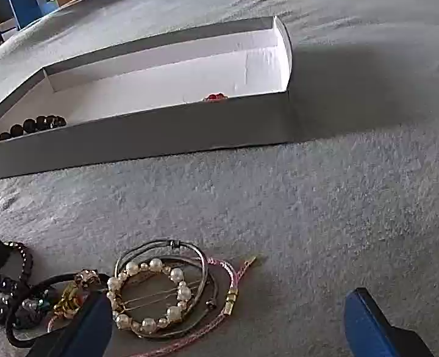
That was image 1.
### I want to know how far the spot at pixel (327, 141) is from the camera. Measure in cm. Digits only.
24

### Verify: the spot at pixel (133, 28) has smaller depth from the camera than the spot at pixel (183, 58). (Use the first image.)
No.

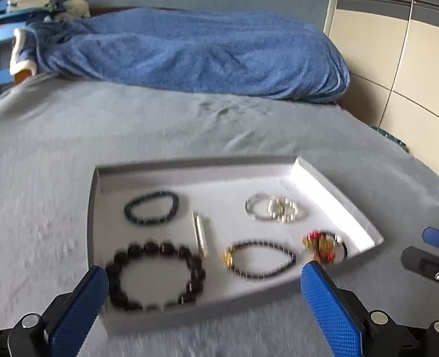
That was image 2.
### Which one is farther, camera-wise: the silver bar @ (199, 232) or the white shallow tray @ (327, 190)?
white shallow tray

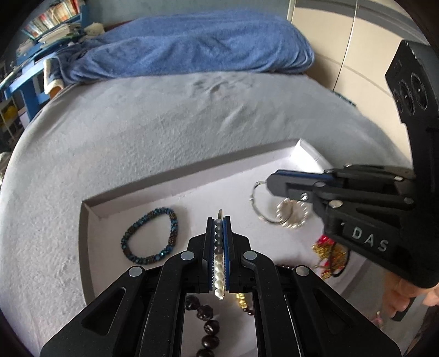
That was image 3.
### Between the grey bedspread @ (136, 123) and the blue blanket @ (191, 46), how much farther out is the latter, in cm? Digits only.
27

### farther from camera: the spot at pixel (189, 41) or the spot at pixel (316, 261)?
spot at pixel (189, 41)

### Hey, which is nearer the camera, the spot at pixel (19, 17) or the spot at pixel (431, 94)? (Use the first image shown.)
spot at pixel (431, 94)

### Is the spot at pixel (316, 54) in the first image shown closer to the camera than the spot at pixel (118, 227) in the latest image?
No.

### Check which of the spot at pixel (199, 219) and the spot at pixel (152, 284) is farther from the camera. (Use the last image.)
spot at pixel (199, 219)

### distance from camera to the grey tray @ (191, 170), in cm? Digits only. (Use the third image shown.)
18

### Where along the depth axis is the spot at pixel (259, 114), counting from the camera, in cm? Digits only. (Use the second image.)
68

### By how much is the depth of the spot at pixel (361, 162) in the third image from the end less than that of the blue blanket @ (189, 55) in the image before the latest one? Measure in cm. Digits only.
64

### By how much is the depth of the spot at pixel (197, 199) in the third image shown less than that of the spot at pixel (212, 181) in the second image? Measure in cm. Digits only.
15

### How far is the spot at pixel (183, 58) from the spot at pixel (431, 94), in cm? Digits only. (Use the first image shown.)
26

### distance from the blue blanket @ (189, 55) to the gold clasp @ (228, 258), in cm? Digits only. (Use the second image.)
83

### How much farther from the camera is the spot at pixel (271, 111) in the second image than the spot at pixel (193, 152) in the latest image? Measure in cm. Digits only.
50

